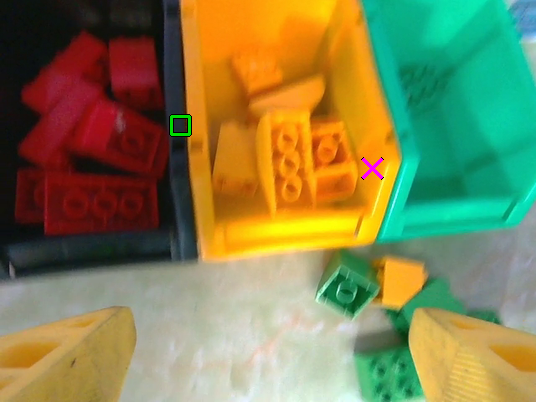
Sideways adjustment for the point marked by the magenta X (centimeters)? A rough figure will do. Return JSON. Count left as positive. {"left_cm": -6}
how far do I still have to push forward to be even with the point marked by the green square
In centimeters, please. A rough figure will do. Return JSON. {"value_cm": 11}
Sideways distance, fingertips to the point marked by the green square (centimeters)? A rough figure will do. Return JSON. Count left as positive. {"left_cm": 5}
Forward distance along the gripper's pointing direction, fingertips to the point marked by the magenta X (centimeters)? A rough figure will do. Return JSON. {"value_cm": 13}
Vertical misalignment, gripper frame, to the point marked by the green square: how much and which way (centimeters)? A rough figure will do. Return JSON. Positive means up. {"up_cm": 2}
